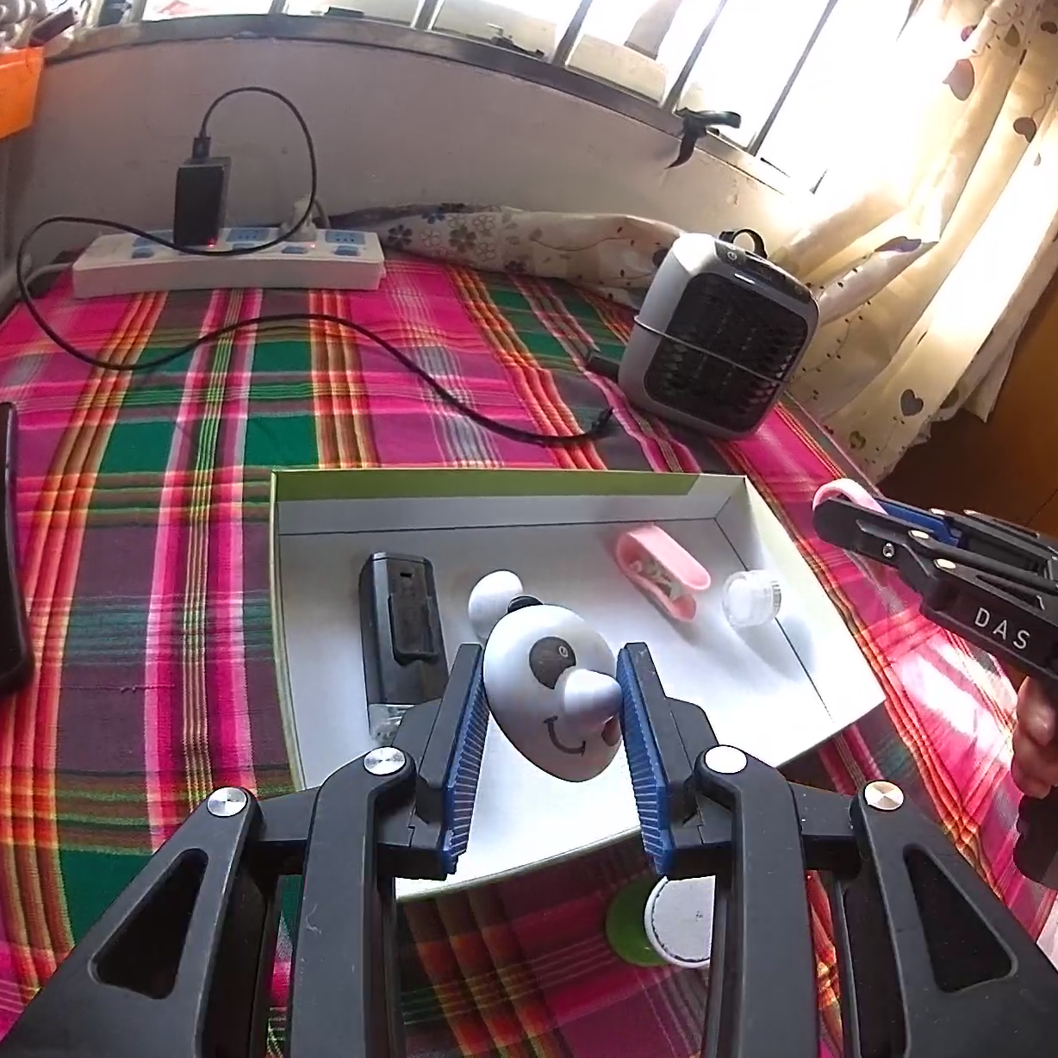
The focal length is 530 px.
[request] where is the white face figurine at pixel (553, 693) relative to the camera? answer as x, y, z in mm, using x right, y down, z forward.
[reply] [1, 35, 105]
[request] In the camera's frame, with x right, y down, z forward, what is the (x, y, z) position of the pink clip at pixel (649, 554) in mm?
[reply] [44, 13, 236]
